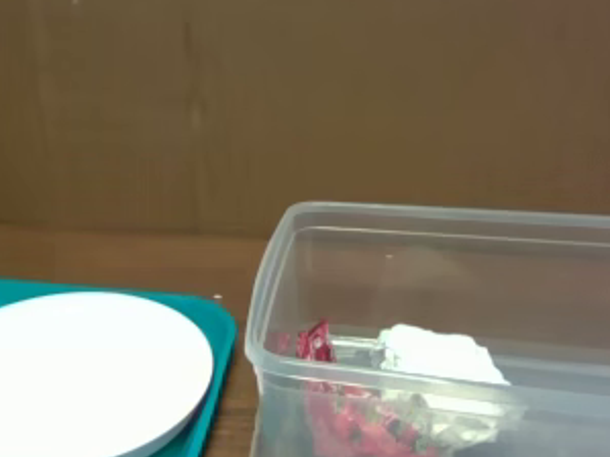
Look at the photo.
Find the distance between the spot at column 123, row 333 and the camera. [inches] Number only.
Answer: 17.4
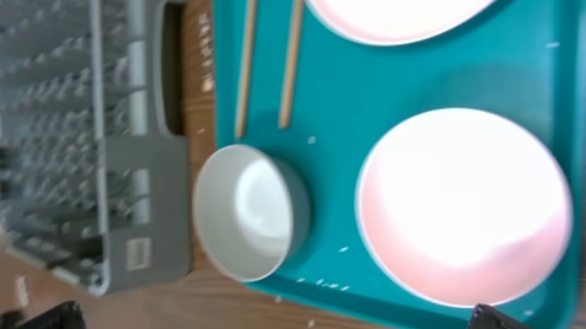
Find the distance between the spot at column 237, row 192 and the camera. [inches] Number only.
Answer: 15.9
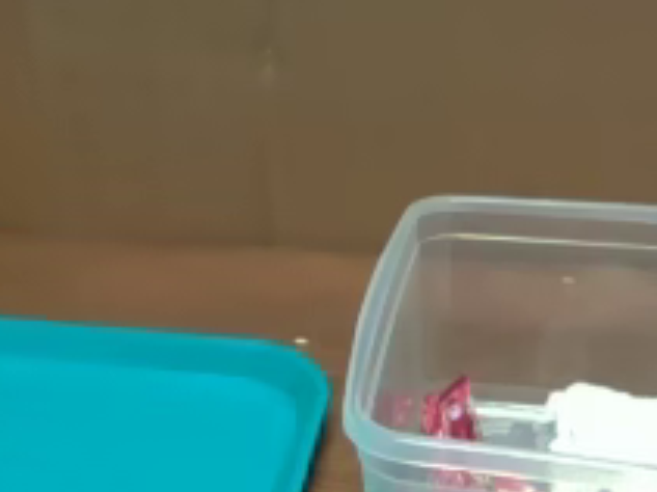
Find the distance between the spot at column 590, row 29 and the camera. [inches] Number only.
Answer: 22.1
